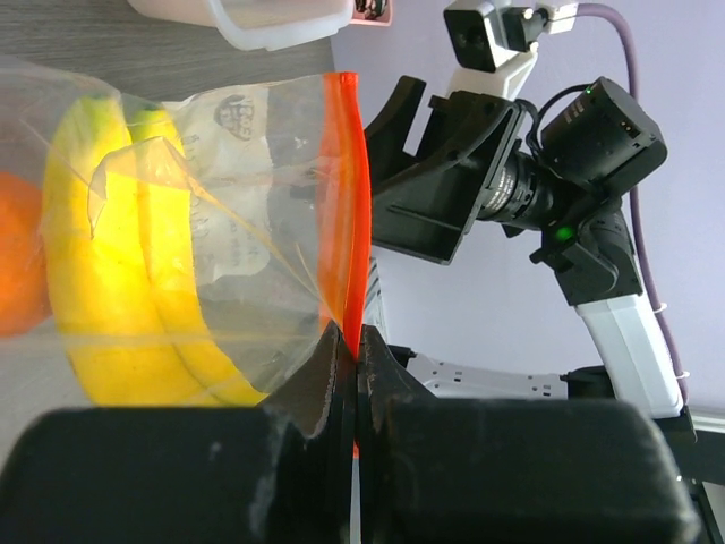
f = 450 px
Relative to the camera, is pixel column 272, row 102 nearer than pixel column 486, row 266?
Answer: yes
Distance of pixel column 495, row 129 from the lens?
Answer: Judging by eye, pixel column 495, row 129 is 25.7 centimetres from the camera.
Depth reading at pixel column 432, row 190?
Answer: In camera coordinates, pixel column 432, row 190 has a depth of 26.8 centimetres.
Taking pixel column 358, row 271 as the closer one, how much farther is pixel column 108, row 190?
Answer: Compared with pixel column 358, row 271, pixel column 108, row 190 is farther from the lens by 10.1 centimetres.
